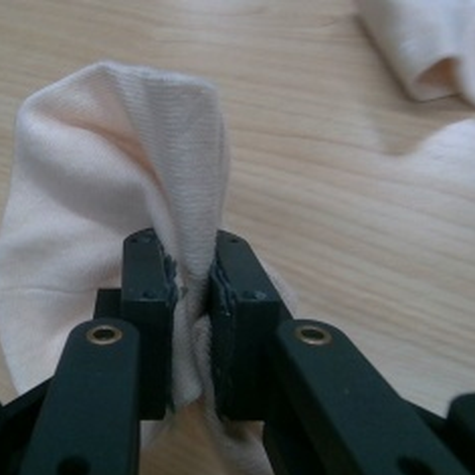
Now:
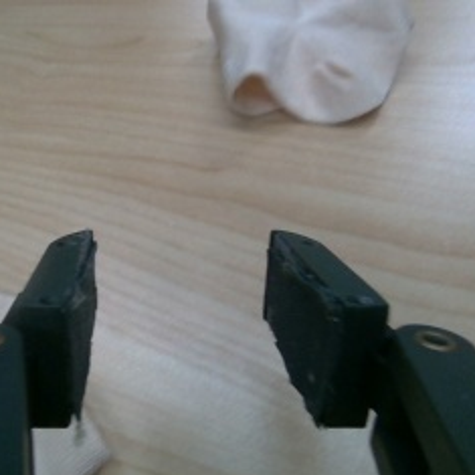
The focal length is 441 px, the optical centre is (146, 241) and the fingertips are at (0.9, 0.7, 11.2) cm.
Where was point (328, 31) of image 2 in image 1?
out of view
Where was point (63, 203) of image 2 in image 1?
[233, 179]
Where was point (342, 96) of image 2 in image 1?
out of view
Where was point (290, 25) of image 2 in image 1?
[465, 8]
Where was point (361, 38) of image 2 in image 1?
out of view
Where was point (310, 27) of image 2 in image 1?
out of view
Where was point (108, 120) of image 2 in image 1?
[254, 93]
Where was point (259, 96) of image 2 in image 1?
[437, 79]
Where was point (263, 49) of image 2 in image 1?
[455, 31]
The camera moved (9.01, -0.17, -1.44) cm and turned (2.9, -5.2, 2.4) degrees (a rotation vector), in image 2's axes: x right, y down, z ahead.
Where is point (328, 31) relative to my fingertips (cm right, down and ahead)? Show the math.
Same point in image 1: out of view, so can't triangulate
Estimated depth ≈ 19.8 cm
Right of the camera ≈ 8.2 cm
Down from the camera ≈ -9.6 cm
Offset = (right, down, depth) - fingertips = (8.2, -9.6, 19.8) - (0.9, 0.7, 11.2) = (7.3, -10.3, 8.6) cm
If I closed now, would that point be between the fingertips? no
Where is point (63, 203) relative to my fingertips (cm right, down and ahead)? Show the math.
Same point in image 1: (233, 179)
Lens distortion: small
Corrected for the turn = (233, 179) rotated by (-2.9, 5.2, -2.4) degrees = (273, 196)
Parallax in x = 273 - 63 = 210 px
Pixels from centre = 273 - 146 = 127 px
Depth = (focal length · move right - pixels from centre · move ahead) / parallax = (441 · 9.01 - 127 · (-1.44)) / 210 = (3973.41 - (-182.88)) / 210 = 4156.29 / 210 = 19.8 cm
Right of the camera = (x - centre x) · depth / focal length = (63 - 146) · 19.8 / 441 = -3.7 cm
Down from the camera = (y - centre y) · depth / focal length = (203 - 241) · 19.8 / 441 = -1.7 cm
Offset = (right, down, depth) - fingertips = (-3.7, -1.7, 19.8) - (0.9, 0.7, 11.2) = (-4.6, -2.4, 8.6) cm
If I closed now, would that point be between the fingertips? no
